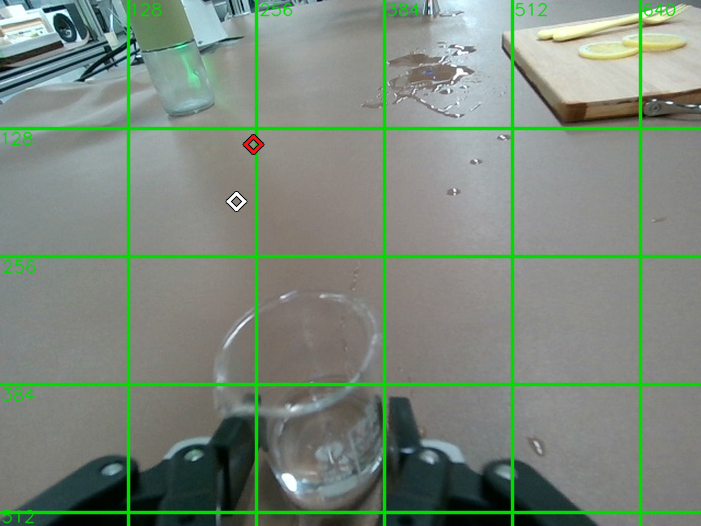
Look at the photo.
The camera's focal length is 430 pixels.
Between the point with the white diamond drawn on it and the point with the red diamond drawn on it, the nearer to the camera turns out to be the point with the white diamond drawn on it.
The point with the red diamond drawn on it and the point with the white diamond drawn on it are 128 millimeters apart.
